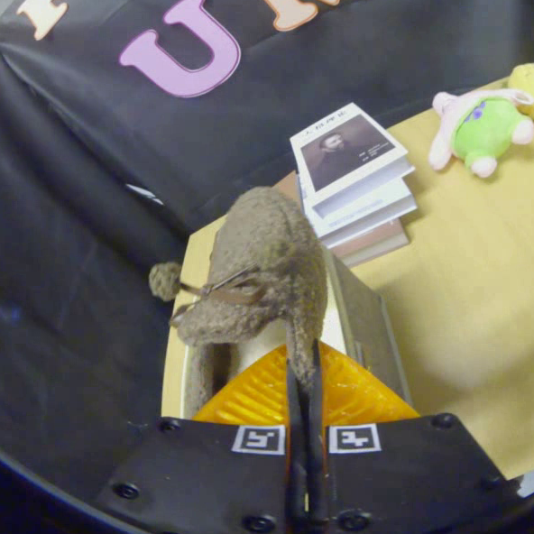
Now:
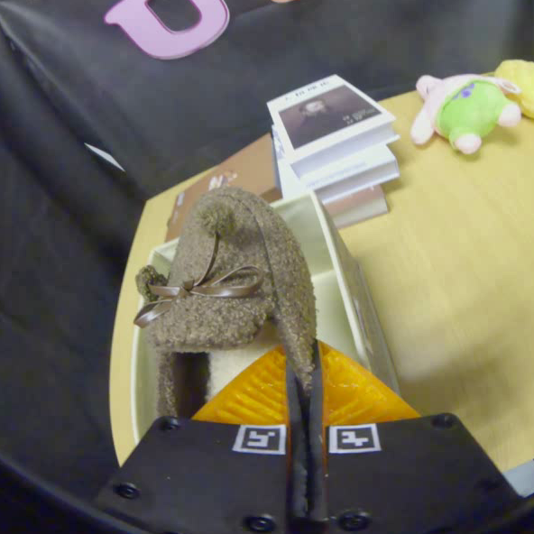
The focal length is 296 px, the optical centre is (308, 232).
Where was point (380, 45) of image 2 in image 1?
[391, 64]
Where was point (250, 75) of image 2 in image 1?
[272, 107]
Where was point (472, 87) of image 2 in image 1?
[483, 106]
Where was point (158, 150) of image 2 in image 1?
[196, 185]
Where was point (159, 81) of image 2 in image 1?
[185, 120]
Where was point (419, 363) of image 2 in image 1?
[438, 385]
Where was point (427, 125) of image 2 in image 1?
[443, 149]
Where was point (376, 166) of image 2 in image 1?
[393, 202]
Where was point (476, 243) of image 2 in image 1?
[494, 268]
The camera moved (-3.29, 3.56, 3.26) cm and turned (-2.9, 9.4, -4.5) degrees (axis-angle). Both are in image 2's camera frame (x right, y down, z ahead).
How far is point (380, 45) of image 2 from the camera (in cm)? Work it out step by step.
Same point in image 1: (391, 64)
Lens distortion: too large to triangulate
Depth ≈ 60.0 cm
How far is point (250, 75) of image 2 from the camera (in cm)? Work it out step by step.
Same point in image 1: (272, 107)
Lens distortion: too large to triangulate
Depth ≈ 65.9 cm
